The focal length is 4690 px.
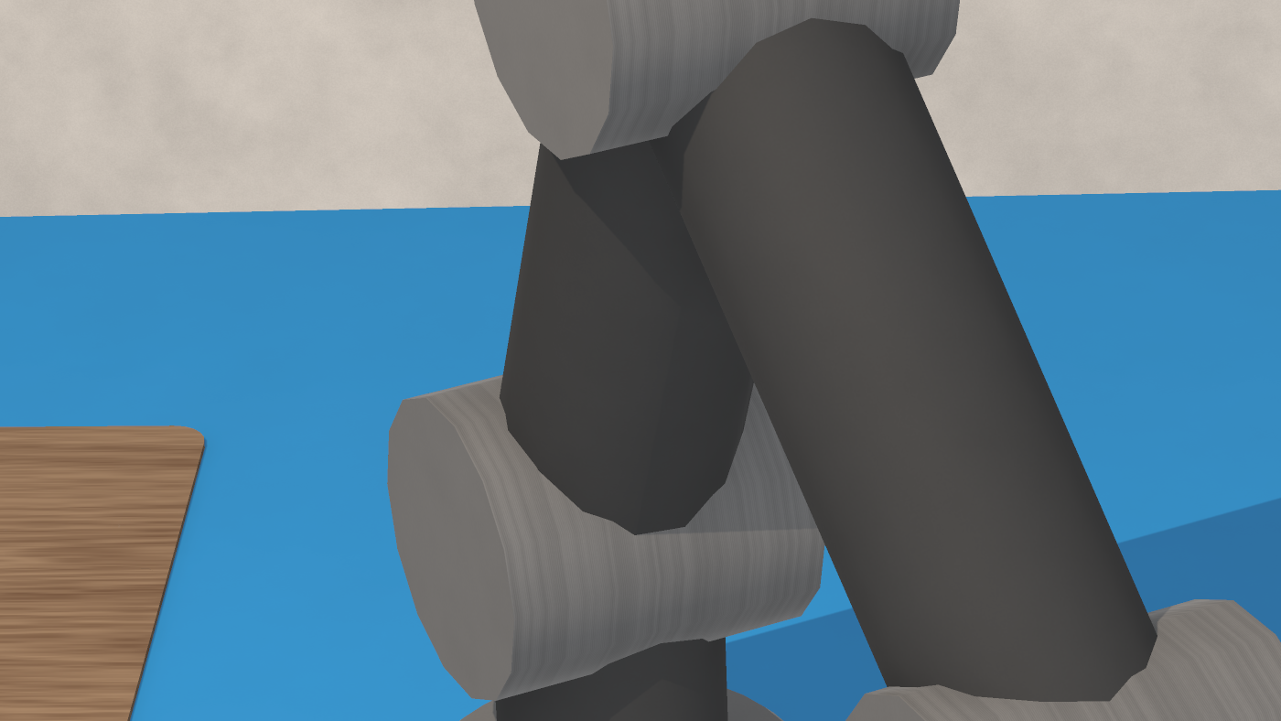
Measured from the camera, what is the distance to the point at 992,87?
89.34 inches

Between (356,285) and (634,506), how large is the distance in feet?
1.864

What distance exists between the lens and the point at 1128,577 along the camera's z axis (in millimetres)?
1433

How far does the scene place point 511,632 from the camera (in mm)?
1576

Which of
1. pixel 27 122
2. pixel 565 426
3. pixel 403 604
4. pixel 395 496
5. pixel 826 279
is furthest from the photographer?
pixel 27 122

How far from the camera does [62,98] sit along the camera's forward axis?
2283 mm

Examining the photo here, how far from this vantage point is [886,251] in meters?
1.405

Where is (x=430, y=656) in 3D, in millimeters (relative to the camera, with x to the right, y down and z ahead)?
(-82, 115, 1828)

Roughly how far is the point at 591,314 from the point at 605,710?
0.177m

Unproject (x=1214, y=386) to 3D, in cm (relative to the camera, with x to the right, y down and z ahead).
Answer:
(24.5, 1.1, 200.5)

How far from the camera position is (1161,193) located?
2177mm

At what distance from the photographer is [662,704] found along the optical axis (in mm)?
1629

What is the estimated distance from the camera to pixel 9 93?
7.490ft

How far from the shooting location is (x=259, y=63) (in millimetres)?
2272

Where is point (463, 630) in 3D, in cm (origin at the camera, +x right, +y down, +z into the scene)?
(-6.1, 9.3, 162.0)

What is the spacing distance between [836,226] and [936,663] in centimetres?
13.5

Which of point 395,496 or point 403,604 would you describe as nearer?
point 395,496

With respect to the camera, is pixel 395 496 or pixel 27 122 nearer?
pixel 395 496

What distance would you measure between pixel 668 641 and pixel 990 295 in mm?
248

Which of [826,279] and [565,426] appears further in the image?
[565,426]

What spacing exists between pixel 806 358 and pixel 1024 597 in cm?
9.7

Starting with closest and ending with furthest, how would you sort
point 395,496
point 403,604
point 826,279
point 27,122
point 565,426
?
point 826,279 → point 565,426 → point 395,496 → point 403,604 → point 27,122

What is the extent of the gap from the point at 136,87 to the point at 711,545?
0.760m
